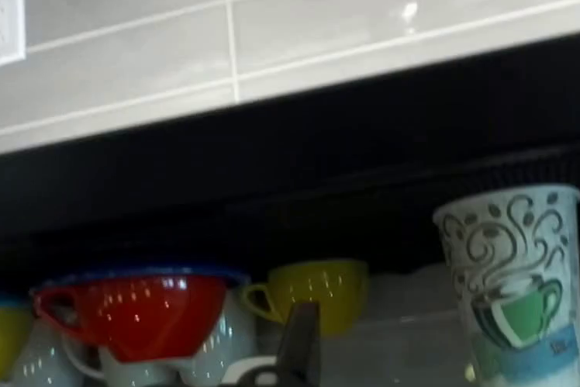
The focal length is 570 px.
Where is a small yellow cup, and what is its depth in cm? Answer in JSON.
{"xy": [333, 291], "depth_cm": 49.4}
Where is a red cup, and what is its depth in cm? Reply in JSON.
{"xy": [148, 318], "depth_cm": 34.5}
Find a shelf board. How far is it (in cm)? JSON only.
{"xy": [333, 151], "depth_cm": 26.3}
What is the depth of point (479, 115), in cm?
24.9
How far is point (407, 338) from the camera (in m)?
0.579
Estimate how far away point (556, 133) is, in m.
0.241
